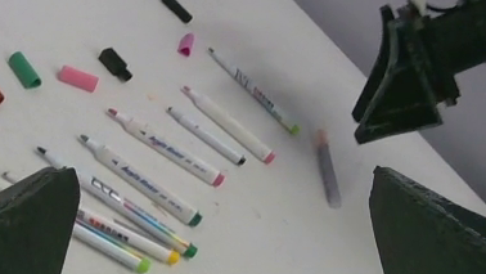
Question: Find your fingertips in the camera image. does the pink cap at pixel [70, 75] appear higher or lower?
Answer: Higher.

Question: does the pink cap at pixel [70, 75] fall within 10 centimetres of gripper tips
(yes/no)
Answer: No.

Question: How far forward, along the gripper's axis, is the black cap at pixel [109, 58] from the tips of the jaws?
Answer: 24.7 centimetres.

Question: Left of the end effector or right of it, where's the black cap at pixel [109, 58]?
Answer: Left.

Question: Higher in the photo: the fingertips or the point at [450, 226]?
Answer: The fingertips.

